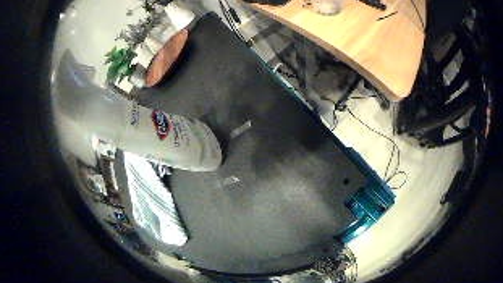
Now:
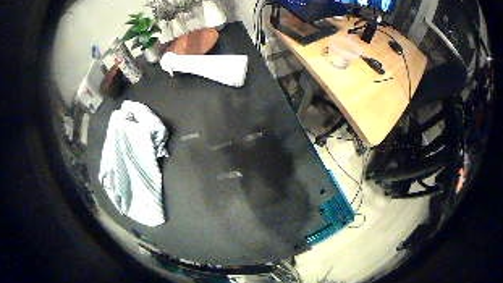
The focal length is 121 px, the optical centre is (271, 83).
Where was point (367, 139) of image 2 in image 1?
[390, 89]
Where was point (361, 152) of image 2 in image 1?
[387, 106]
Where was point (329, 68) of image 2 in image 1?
[318, 19]
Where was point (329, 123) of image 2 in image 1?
[345, 84]
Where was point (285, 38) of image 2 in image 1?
[260, 6]
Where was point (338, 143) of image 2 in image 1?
[360, 102]
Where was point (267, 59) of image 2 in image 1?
[255, 38]
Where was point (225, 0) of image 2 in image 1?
out of view
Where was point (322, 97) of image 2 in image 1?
[330, 60]
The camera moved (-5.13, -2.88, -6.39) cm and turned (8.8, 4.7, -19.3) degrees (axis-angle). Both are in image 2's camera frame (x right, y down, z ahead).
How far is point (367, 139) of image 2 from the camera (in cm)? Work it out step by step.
Same point in image 1: (390, 89)
Lens distortion: too large to triangulate
Depth by eye ≈ 23.4 cm
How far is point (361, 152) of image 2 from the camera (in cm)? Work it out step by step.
Same point in image 1: (387, 106)
Lens distortion: too large to triangulate
Depth by eye ≈ 79.3 cm
